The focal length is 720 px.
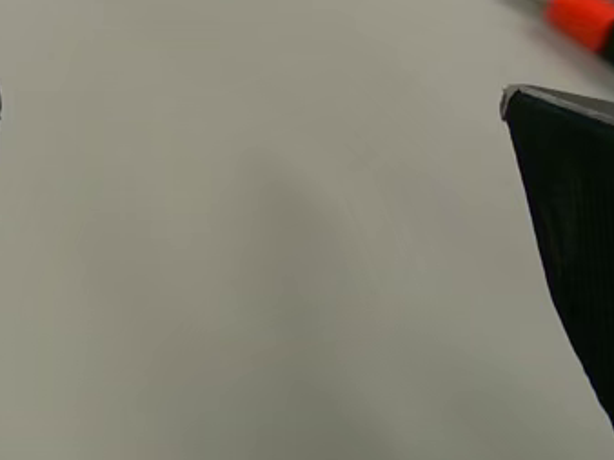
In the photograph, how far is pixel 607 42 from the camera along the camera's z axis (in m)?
0.210

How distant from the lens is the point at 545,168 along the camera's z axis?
9.3 centimetres

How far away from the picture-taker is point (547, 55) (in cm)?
21.5

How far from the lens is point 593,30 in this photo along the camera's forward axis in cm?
21.3

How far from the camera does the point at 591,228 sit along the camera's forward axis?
82 millimetres
